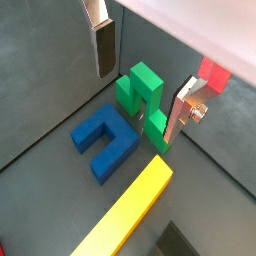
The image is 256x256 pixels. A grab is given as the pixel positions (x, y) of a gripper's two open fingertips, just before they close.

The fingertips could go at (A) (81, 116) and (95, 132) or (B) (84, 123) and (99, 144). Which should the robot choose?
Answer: B

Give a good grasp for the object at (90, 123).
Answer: [[104, 146], [123, 173]]

